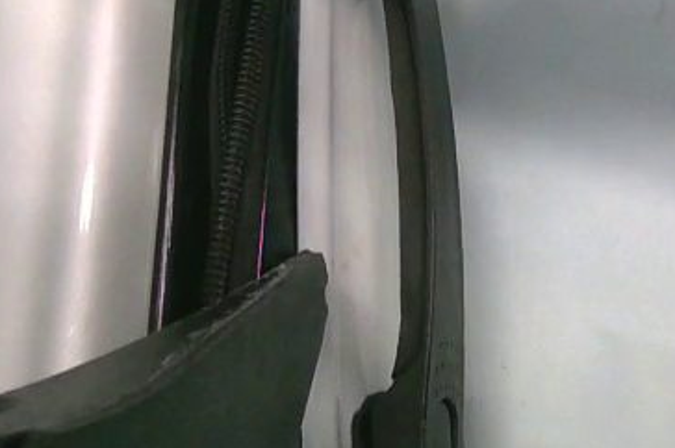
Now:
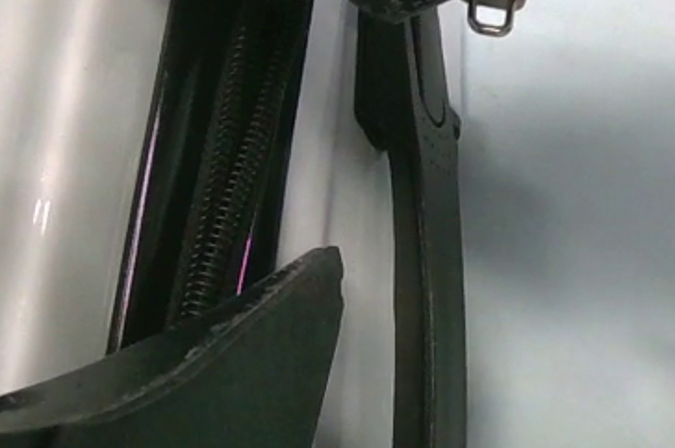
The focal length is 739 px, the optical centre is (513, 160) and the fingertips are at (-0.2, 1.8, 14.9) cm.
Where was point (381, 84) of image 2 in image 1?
out of view
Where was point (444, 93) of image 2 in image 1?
out of view
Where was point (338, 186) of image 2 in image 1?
[338, 23]
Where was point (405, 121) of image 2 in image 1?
out of view
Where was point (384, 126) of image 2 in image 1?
out of view
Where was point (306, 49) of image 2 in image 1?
out of view
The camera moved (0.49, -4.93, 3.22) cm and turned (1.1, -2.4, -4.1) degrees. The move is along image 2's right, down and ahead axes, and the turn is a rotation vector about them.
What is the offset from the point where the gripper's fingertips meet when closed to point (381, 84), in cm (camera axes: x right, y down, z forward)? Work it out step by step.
In image 1: out of view, so can't triangulate
Depth by eye ~ 18.4 cm
Right of the camera = (x - centre x) * depth / focal length = (381 - 513) * 18.4 / 739 = -3.3 cm
Down from the camera = (y - centre y) * depth / focal length = (84 - 160) * 18.4 / 739 = -1.9 cm
From the fingertips = (right, down, depth) - fingertips = (-3.3, -1.9, 18.4) - (-0.2, 1.8, 14.9) = (-3.1, -3.7, 3.5) cm
Between the fingers? no
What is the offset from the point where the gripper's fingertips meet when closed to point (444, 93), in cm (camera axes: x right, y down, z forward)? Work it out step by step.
In image 1: out of view, so can't triangulate
Depth by eye ~ 20.2 cm
Right of the camera = (x - centre x) * depth / focal length = (444 - 513) * 20.2 / 739 = -1.9 cm
Down from the camera = (y - centre y) * depth / focal length = (93 - 160) * 20.2 / 739 = -1.8 cm
From the fingertips = (right, down, depth) - fingertips = (-1.9, -1.8, 20.2) - (-0.2, 1.8, 14.9) = (-1.7, -3.6, 5.3) cm
Between the fingers? no
